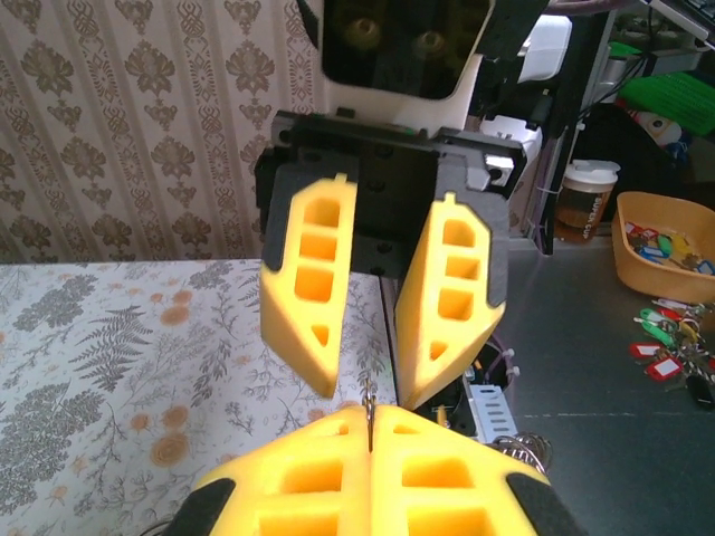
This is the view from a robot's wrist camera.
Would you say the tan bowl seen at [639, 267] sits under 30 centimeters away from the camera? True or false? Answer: False
